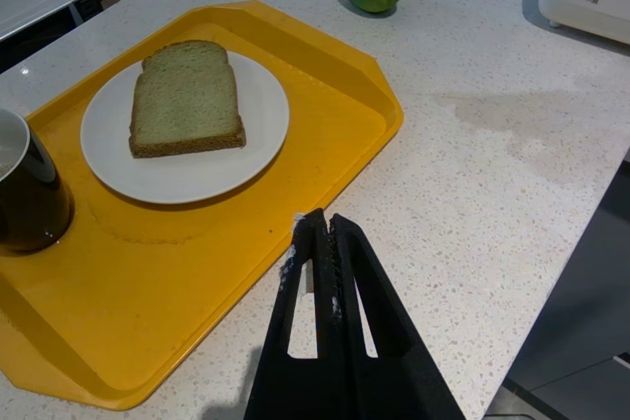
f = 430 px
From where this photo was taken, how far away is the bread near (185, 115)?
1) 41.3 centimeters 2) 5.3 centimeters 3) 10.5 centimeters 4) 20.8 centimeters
1) 41.3 centimeters
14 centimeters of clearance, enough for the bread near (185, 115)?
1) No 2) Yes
2) Yes
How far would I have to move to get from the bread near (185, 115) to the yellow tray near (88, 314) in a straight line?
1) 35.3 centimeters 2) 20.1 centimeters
2) 20.1 centimeters
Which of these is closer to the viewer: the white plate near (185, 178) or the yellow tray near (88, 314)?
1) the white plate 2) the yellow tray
2) the yellow tray
